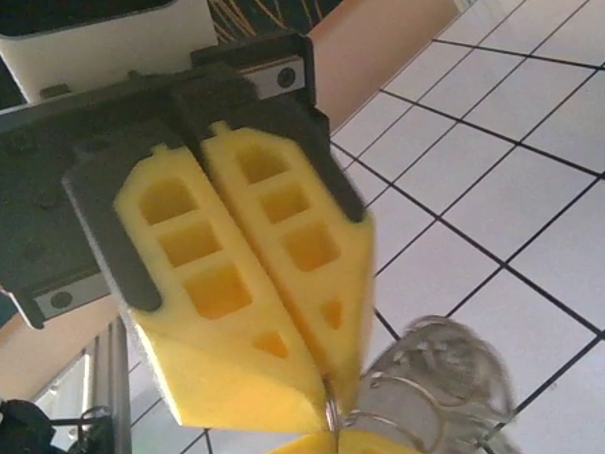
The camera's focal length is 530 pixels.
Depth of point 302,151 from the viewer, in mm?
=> 120 mm
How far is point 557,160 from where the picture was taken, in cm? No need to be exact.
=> 44 cm
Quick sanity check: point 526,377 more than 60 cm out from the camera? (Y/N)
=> N
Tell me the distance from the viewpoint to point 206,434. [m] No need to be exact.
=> 0.50 m
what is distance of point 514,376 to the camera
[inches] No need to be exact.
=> 13 in
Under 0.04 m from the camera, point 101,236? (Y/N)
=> N
